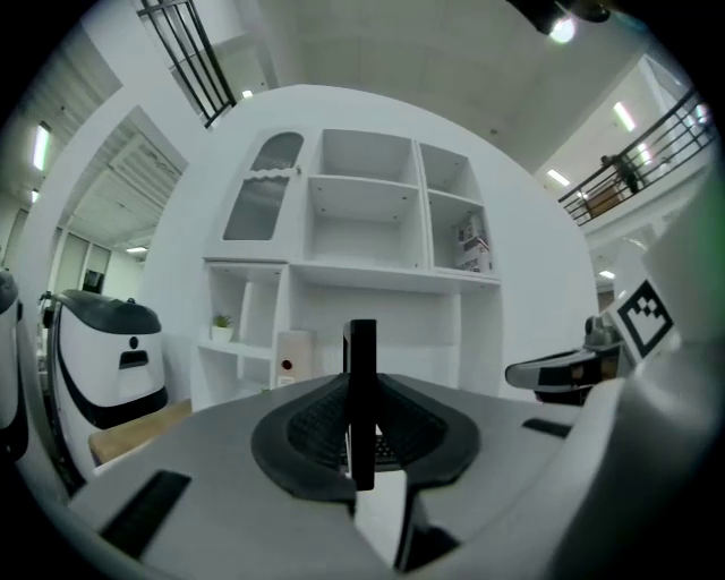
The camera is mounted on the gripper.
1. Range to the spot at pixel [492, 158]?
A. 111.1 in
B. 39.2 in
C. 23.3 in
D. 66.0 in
B
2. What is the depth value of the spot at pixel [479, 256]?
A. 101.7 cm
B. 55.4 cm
B
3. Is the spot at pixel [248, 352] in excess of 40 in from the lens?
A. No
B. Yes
A
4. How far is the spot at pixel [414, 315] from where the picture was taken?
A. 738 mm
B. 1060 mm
A
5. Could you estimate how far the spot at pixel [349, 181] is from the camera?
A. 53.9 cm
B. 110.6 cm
A
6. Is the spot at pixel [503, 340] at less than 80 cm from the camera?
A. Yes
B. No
A
